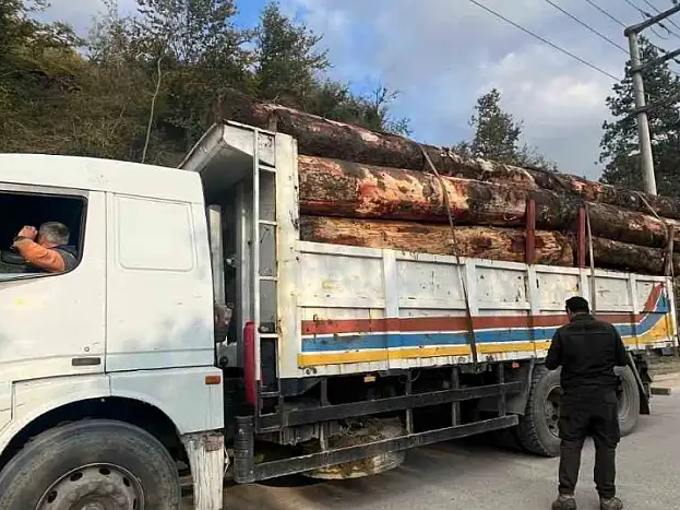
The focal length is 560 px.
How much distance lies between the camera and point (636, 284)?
266 inches

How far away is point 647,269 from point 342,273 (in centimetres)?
497

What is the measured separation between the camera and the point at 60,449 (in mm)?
2927

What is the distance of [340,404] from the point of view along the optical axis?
13.4ft

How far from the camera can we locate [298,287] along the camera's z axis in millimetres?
3903

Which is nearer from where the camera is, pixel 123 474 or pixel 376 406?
pixel 123 474

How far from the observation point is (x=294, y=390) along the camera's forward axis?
3.86 m

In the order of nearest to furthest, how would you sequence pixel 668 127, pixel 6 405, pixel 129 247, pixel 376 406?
pixel 6 405 → pixel 129 247 → pixel 376 406 → pixel 668 127

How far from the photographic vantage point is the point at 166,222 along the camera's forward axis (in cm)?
361

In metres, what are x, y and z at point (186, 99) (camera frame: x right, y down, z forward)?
(-4.46, -4.50, 16.84)

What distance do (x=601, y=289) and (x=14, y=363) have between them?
5726mm

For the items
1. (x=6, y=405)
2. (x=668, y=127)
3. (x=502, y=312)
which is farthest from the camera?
(x=668, y=127)

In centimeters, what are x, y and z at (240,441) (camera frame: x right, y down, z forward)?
(-64, 121, 360)

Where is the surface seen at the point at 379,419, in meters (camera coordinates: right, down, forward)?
(0.32, 1.32, 4.41)

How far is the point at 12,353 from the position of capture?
9.84 feet

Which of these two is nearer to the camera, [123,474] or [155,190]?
[123,474]

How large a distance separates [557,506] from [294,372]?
213 cm

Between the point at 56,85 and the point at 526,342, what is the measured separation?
16209 mm

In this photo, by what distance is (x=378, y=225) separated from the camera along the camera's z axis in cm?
461

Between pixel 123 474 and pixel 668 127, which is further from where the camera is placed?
pixel 668 127

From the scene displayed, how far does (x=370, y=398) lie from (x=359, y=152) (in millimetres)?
2026

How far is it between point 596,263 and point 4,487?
6044mm

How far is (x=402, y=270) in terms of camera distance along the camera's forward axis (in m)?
4.53
